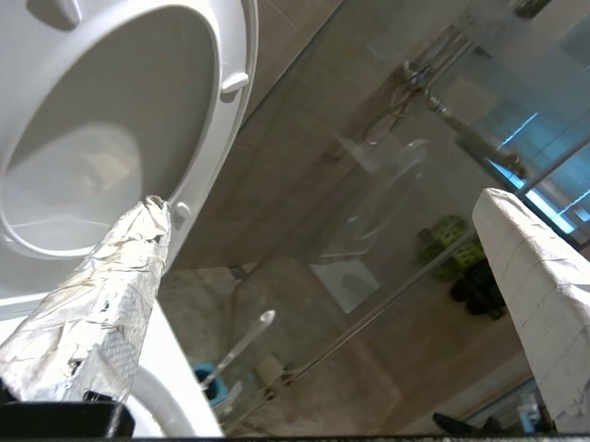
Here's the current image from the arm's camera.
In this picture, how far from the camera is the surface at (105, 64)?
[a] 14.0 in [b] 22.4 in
a
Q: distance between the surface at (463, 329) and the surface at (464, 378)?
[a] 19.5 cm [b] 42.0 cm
a
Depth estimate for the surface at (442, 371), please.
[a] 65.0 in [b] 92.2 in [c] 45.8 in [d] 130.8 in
a
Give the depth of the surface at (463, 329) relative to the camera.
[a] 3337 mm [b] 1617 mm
b
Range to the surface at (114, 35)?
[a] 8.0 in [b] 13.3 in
b
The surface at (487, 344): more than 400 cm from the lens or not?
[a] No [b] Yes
a
